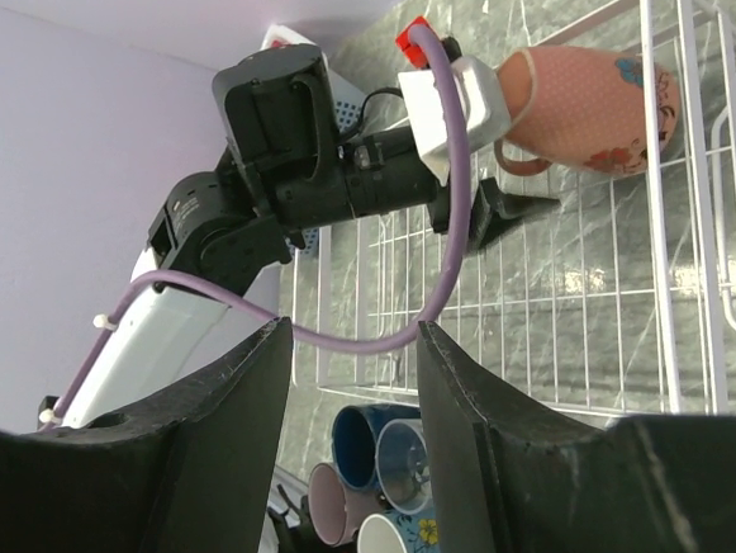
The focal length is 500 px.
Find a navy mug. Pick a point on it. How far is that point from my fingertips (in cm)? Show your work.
Where the fingertips would meet: pixel (351, 329), depth: about 14.9 cm
Navy mug: pixel (357, 425), depth: about 57.4 cm
Ahead = object depth - fingertip depth = 57.4 - 14.9 = 42.5 cm
Right of the fingertips: about -0.8 cm
Down from the fingertips: about 16.3 cm
Total distance = sqrt(ahead^2 + right^2 + down^2) = sqrt(42.5^2 + (-0.8)^2 + 16.3^2) = 45.5 cm
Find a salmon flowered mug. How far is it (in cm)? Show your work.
Location: (575, 99)
Edge pixels: (571, 47), (571, 166)
Apparent size = 166 - 47 = 119 px
Actual size: about 7.6 cm
Distance = focal length * actual size / apparent size = 500 * 7.6 / 119 = 31.9 cm
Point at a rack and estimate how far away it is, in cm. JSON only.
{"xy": [558, 327], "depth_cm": 44.1}
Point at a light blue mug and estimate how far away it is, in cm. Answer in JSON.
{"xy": [398, 543], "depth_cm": 46.7}
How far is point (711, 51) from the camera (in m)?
0.357
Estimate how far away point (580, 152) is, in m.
0.324
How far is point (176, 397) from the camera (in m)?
0.088
